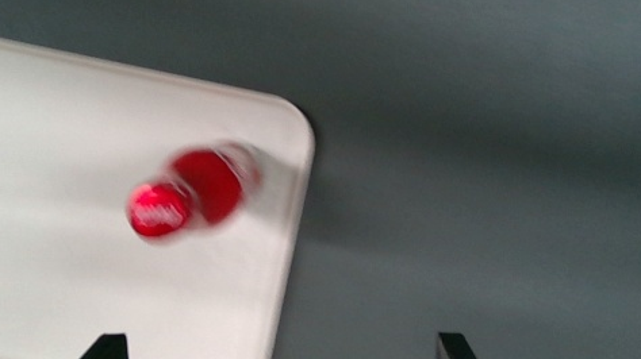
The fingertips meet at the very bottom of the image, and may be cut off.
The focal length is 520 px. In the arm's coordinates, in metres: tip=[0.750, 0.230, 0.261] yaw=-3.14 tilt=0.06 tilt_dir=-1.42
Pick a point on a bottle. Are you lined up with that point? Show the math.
Bottle: pixel (204, 181)
Where the gripper would land: (302, 210)
Error right in the image: about -0.047 m
Error up in the image: about 0.037 m
Image right, in the arm's axes = (cos(yaw), sin(yaw)) = (cos(-3.14), sin(-3.14)) = (-1.000, -0.002)
Image up, in the arm's axes = (-sin(yaw), cos(yaw)) = (0.002, -1.000)
Move = error right * image right + error up * image up = -0.047 * (-1.000, -0.002) + 0.037 * (0.002, -1.000) = (0.047, -0.037) m
Goal = tip + move = (0.750, 0.230) + (0.047, -0.037) = (0.797, 0.193) m
Distance to move = sqrt(0.047^2 + (-0.037)^2) = 0.060 m
Lined up (within 0.02 m)? 0.060 >= 0.02, so no
